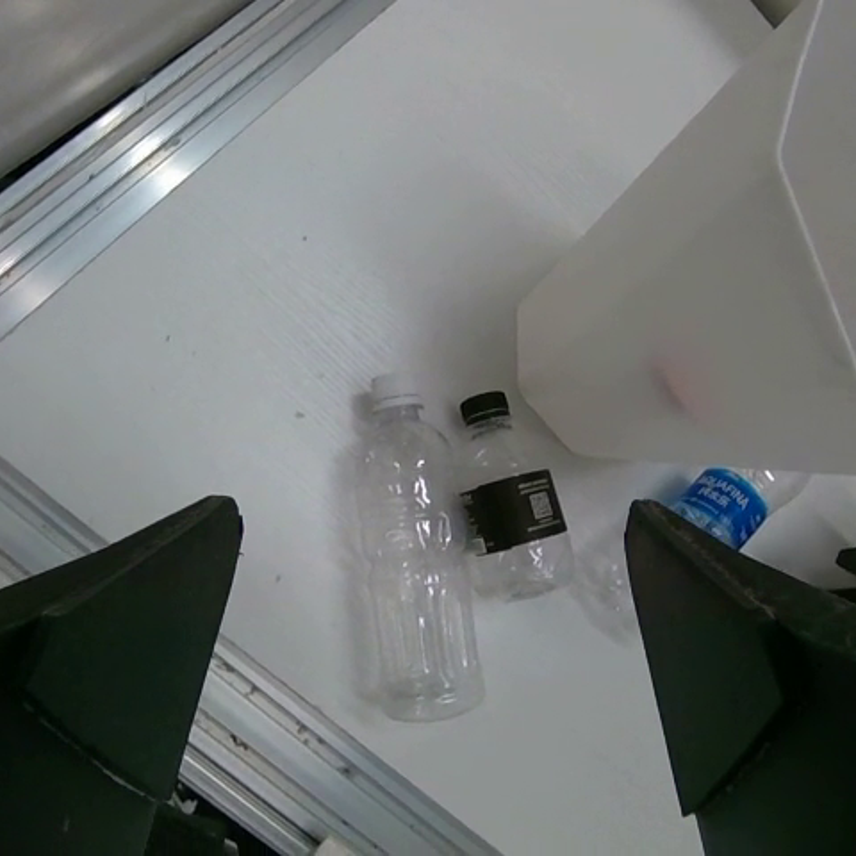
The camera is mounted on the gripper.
Camera's-eye view: which sideways move, left or right, would carry the gripper clear of the short black-capped bottle at (521, 543)?
Answer: Left.
Relative to the gripper in the camera image, which side does the short black-capped bottle at (521, 543) occupy, right or left?
Answer: Right.
